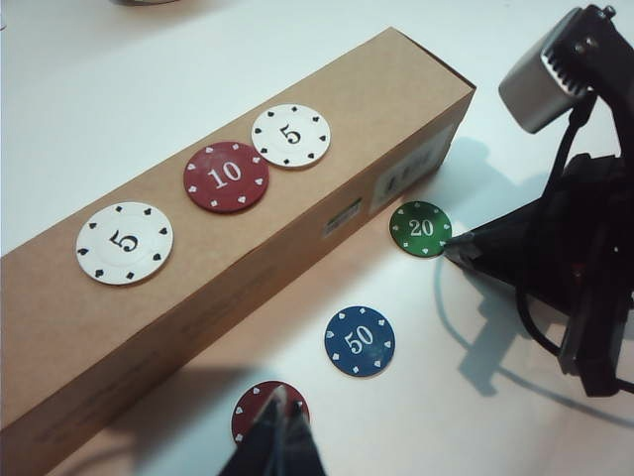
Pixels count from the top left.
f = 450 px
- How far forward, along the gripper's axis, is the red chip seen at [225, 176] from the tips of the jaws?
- Around 5.1 in.
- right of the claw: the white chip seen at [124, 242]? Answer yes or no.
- No.
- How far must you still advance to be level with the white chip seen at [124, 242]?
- Around 3.9 in.
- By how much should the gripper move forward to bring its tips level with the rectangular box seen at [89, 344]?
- Around 2.5 in.
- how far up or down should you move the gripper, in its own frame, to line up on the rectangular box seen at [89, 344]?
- 1.5 in down.
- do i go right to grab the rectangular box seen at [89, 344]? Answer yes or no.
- No.
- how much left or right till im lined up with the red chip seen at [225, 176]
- 1.5 in to the left.
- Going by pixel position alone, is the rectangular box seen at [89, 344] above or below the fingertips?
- Above.
